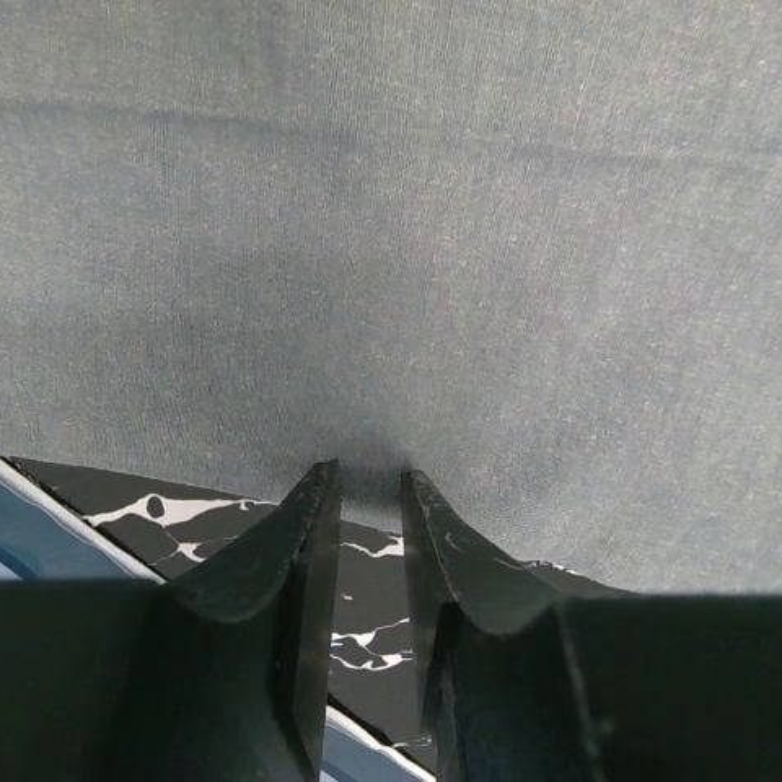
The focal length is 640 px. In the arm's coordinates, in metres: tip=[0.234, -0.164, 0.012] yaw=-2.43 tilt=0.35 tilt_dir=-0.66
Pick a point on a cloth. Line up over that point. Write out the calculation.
Cloth: pixel (429, 243)
Spot straight below the gripper: (374, 474)
Offset right in the picture ≈ 0.010 m
Offset up in the picture ≈ 0.056 m
Picture right, in the arm's axes = (cos(yaw), sin(yaw)) = (cos(-2.43), sin(-2.43)) = (-0.757, -0.653)
Picture up, in the arm's axes = (-sin(yaw), cos(yaw)) = (0.653, -0.757)
Move = offset right * picture right + offset up * picture up = 0.010 * (-0.757, -0.653) + 0.056 * (0.653, -0.757) = (0.029, -0.049) m
Goal = tip + move = (0.234, -0.164) + (0.029, -0.049) = (0.263, -0.213) m
Length of the move = sqrt(0.029^2 + (-0.049)^2) = 0.057 m
Lined up before the move (within 0.02 m)? 0.057 >= 0.02, so no
